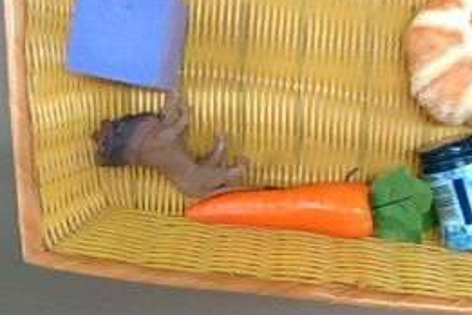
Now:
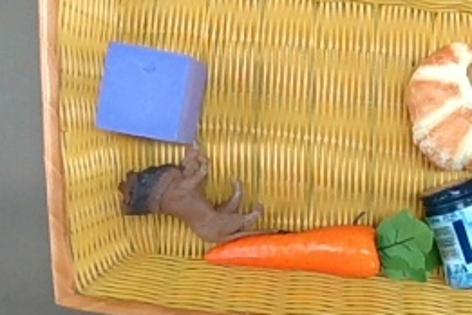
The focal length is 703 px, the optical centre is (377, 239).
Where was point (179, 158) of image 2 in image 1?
[158, 106]
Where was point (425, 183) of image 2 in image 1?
[423, 138]
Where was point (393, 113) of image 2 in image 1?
[390, 61]
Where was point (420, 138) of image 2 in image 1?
[419, 89]
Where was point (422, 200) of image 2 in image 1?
[419, 156]
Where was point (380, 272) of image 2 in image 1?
[373, 232]
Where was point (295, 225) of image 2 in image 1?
[283, 181]
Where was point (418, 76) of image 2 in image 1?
[419, 22]
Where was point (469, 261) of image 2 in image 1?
[468, 222]
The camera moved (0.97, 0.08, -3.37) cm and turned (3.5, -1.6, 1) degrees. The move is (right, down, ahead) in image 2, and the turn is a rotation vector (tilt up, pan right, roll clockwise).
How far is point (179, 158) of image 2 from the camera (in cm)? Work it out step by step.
In image 1: (158, 106)
Lens distortion: small
Without the rotation = (158, 106) rotated by (-3.5, 1.6, -1) degrees = (179, 155)
Shift in y = 155 - 158 = -3 px, too small to triangulate
Depth by eye ~ 55.3 cm
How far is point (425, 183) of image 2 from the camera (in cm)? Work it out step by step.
In image 1: (423, 138)
Lens distortion: small
Without the rotation = (423, 138) rotated by (-3.5, 1.6, -1) degrees = (441, 180)
Shift in x = 441 - 425 = 16 px
Pixels from centre = 441 - 377 = 64 px
Depth = (focal length * move right - pixels from centre * move ahead) / shift = (703 * 0.97 - 64 * (-3.37)) / 16 = (681.91 - (-215.68)) / 16 = 897.59 / 16 = 56.1 cm
